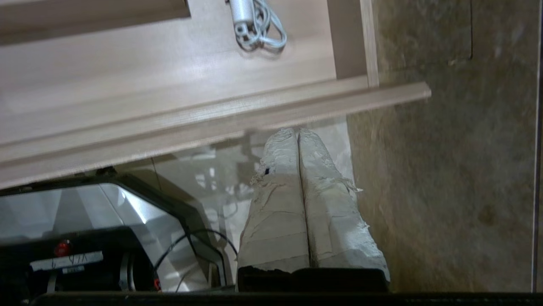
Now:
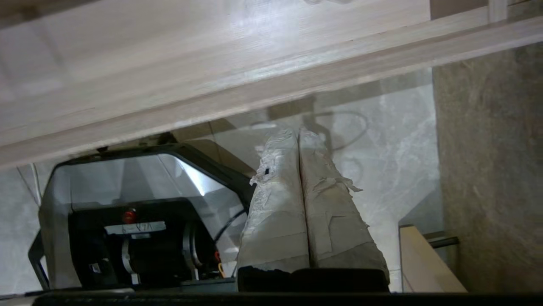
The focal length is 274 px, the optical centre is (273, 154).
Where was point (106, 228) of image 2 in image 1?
[31, 264]
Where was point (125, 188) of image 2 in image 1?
[59, 219]
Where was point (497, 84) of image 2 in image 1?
[387, 126]
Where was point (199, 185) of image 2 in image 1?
[141, 213]
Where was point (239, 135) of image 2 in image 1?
[180, 165]
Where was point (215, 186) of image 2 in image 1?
[158, 213]
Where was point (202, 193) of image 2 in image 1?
[145, 220]
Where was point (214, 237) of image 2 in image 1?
[154, 264]
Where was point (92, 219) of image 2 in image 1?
[15, 255]
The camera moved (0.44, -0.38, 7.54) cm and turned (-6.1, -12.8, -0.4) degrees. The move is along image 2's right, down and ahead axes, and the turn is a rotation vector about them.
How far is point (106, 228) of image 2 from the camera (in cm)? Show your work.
In image 1: (31, 264)
Lens distortion: small
Without the rotation = (31, 264) rotated by (6.1, 12.8, 0.4) degrees = (128, 217)
Shift in x = 128 - 106 = 22 px
Pixels from centre = 128 - 273 = -145 px
Depth = (focal length * move right - pixels from centre * move ahead) / shift = (274 * 0.44 - (-145) * 7.54) / 22 = (120.56 - (-1093.3)) / 22 = 1213.86 / 22 = 55.2 cm
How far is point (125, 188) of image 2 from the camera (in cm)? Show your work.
In image 1: (59, 219)
Lens distortion: small
Without the rotation = (59, 219) rotated by (6.1, 12.8, 0.4) degrees = (146, 181)
Shift in x = 146 - 125 = 21 px
Pixels from centre = 146 - 273 = -127 px
Depth = (focal length * move right - pixels from centre * move ahead) / shift = (274 * 0.44 - (-127) * 7.54) / 21 = (120.56 - (-957.58)) / 21 = 1078.14 / 21 = 51.3 cm
